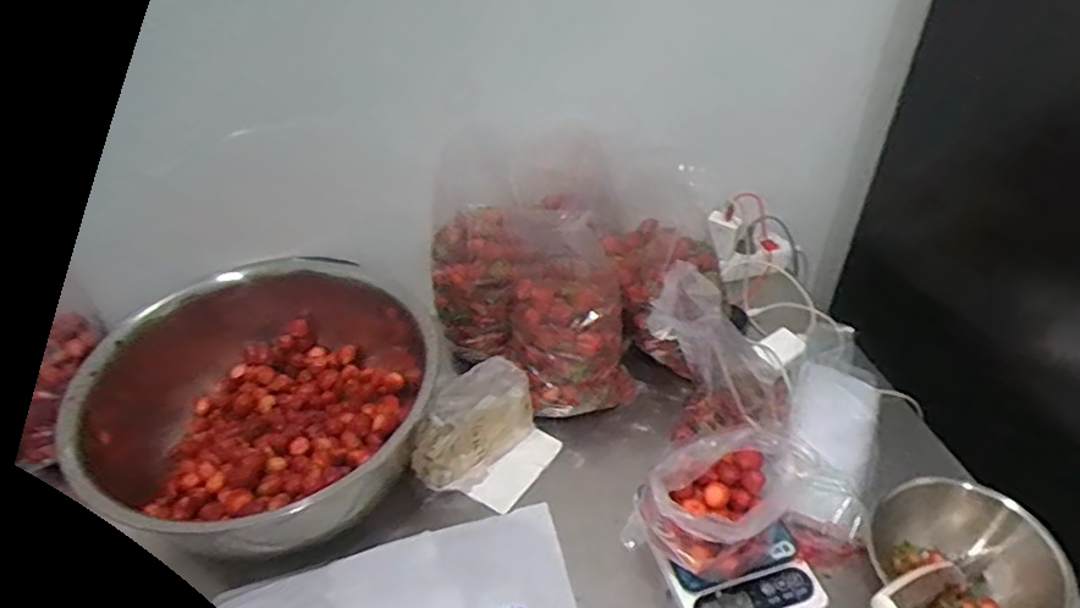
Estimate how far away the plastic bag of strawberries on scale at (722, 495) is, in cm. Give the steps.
Edges: (755, 427), (693, 575)
Physical size ~ 15.1 cm
Size in pixels = sqrt((755 - 693)**2 + (575 - 427)**2) = 160 px
Focal length ~ 730 px
Distance = focal length * physical size / size in pixels = 730 * 15.1 / 160 = 68.9 cm
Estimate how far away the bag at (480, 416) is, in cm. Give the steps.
Edges: (410, 458), (529, 387)
Physical size ~ 15.0 cm
Size in pixels = sqrt((529 - 410)**2 + (458 - 387)**2) = 139 px
Distance = focal length * physical size / size in pixels = 730 * 15.0 / 139 = 78.8 cm
